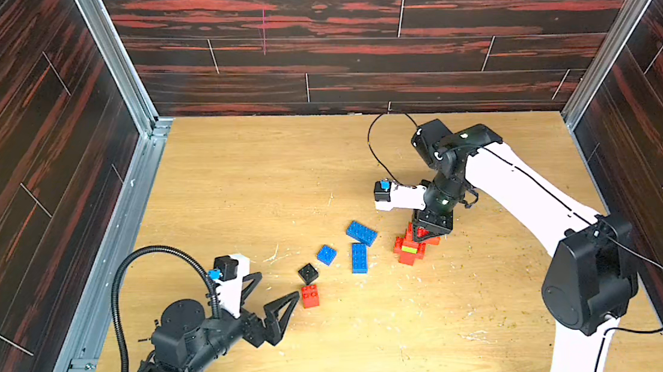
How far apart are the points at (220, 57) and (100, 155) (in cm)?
36.5
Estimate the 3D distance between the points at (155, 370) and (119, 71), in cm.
76.2
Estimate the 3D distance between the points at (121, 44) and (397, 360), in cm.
94.8
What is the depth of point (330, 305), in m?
0.907
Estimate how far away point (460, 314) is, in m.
0.892
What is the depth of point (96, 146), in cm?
101.8
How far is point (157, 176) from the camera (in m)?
1.124
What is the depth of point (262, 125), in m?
1.228
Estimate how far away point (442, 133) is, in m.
0.741
